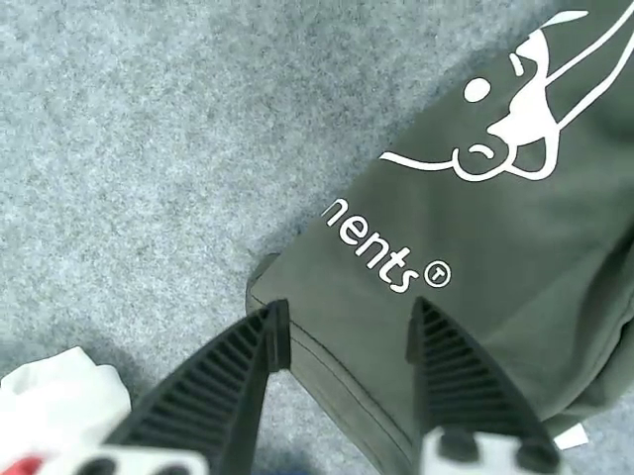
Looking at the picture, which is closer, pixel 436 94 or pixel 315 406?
pixel 436 94

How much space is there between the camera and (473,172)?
20.7 cm

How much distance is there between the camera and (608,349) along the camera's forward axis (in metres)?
0.213

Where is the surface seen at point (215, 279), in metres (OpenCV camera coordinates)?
(-0.052, 0.022, 0.234)

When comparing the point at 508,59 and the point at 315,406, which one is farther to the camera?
the point at 315,406

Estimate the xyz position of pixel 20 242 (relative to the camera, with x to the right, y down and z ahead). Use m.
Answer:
(-0.158, 0.003, 0.240)

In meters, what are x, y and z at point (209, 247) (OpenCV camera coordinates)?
(-0.055, 0.005, 0.232)

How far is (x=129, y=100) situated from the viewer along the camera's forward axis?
0.223 meters

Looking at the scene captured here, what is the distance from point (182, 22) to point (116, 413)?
0.193 metres

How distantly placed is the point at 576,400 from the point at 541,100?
14.3cm

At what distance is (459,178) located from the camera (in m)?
0.206

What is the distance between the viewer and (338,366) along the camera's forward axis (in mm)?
224

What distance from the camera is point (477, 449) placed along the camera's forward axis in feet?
0.245

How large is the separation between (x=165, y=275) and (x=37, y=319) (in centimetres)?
7.9

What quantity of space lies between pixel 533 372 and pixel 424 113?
135mm

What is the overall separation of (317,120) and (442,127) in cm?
5.9

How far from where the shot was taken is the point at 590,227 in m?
0.214

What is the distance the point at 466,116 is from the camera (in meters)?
0.205

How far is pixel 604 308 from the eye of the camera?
0.699 feet

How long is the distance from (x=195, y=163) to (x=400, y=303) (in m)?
0.122
